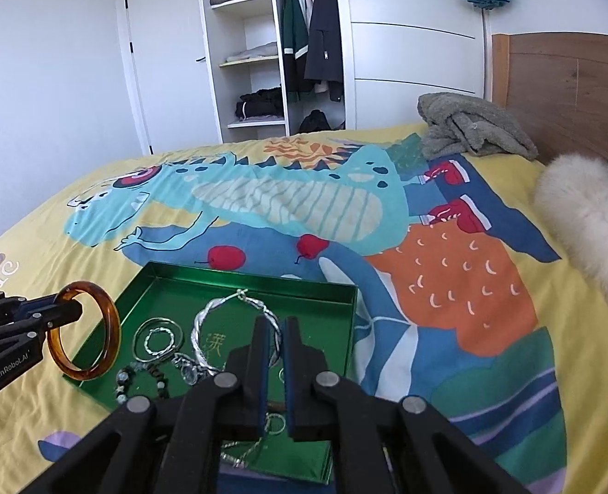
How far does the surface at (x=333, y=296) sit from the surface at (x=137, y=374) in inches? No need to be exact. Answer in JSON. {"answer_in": 10}
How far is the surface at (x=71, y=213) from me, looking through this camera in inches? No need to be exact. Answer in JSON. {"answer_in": 25}
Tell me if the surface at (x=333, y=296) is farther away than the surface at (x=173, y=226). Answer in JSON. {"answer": false}
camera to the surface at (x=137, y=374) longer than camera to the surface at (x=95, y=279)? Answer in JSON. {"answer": false}
